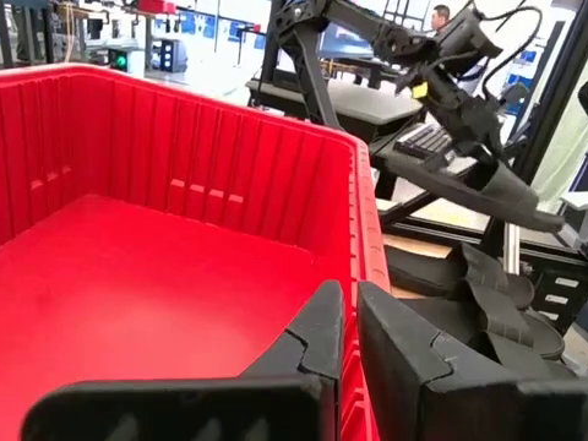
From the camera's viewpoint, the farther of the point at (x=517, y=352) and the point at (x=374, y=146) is the point at (x=374, y=146).
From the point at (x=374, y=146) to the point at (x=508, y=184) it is 595 mm.
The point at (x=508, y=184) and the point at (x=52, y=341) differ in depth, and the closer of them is the point at (x=52, y=341).
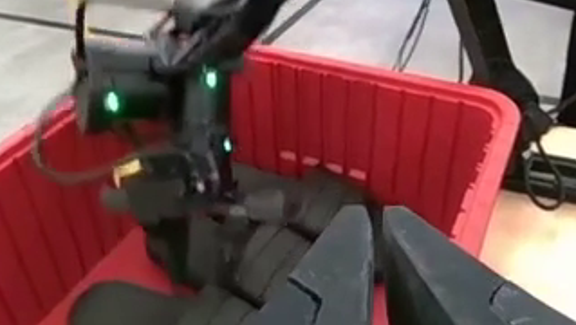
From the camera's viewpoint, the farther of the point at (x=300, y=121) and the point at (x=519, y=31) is the point at (x=519, y=31).
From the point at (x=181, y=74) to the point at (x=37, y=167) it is 207 mm.
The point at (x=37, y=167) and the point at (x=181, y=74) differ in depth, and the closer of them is the point at (x=181, y=74).
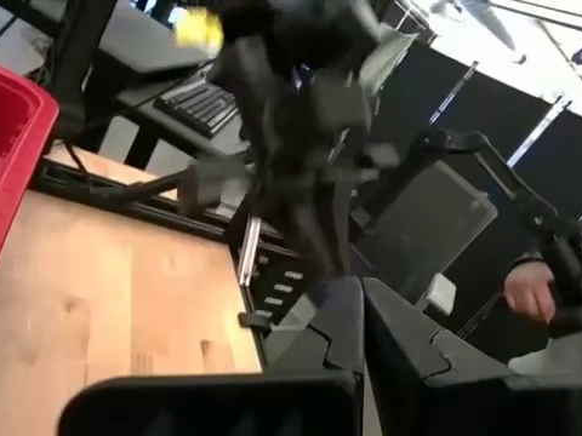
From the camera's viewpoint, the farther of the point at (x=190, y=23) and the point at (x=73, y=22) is the point at (x=73, y=22).
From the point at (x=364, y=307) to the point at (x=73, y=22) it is 591 mm.
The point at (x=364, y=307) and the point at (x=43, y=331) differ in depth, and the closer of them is the point at (x=364, y=307).
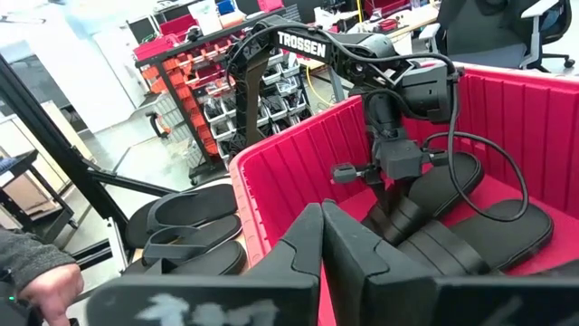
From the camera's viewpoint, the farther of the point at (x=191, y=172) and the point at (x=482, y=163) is the point at (x=191, y=172).
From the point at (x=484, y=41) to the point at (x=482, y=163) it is 2400 mm.
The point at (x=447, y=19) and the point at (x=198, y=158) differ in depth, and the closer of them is the point at (x=447, y=19).
